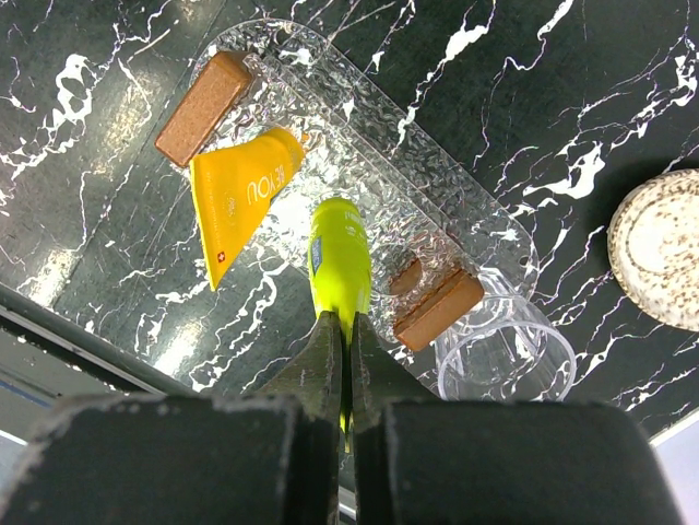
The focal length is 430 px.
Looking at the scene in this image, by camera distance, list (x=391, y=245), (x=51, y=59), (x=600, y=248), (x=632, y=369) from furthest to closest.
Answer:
(x=632, y=369) > (x=600, y=248) > (x=51, y=59) > (x=391, y=245)

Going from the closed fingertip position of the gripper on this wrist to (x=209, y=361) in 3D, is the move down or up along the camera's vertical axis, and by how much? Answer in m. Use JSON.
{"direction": "down", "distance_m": 0.064}

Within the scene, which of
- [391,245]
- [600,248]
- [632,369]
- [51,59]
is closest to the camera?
[391,245]

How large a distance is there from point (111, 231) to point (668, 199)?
40.9 cm

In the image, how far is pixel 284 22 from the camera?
0.852ft

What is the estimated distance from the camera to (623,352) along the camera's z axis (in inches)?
14.43

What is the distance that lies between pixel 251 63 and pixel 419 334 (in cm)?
17.4

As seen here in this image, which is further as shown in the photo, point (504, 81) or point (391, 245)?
point (504, 81)

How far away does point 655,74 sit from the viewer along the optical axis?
0.884 ft

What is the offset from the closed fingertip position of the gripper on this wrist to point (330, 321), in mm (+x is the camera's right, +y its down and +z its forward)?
(-5, -3, -19)

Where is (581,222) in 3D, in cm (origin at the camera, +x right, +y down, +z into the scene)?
(16.8, -3.3, 31.4)

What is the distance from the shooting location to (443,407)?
0.04 m

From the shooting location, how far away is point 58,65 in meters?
0.27

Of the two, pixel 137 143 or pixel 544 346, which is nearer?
pixel 544 346

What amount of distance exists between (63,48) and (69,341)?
242 millimetres

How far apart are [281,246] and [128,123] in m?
0.14

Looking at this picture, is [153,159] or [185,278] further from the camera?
[185,278]

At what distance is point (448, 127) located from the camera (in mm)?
286

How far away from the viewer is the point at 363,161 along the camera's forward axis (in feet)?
0.74

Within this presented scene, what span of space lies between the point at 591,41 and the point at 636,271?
0.17 meters

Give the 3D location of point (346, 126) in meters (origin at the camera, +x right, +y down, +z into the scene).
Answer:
(-0.005, -0.091, 0.278)

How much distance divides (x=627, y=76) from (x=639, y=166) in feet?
0.21

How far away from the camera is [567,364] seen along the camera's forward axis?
0.26 meters

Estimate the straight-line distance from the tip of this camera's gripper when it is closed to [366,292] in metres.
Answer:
0.01

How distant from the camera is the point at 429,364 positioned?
0.38m

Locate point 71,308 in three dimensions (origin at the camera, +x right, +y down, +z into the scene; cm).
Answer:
(-23.8, 3.5, 35.7)

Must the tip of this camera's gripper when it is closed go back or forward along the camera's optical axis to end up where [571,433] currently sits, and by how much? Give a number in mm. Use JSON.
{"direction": "back", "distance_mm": 117}
